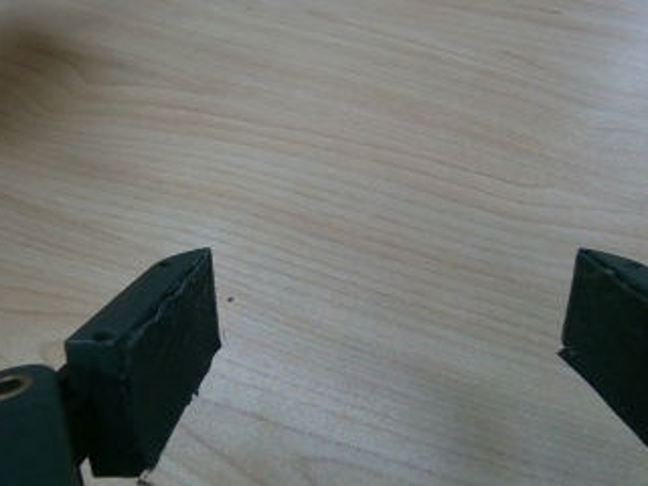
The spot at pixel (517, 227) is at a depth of 16.1 centimeters.
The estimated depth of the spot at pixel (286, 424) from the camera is 12.4 centimeters.
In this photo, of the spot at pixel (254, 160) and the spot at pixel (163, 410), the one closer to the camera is the spot at pixel (163, 410).
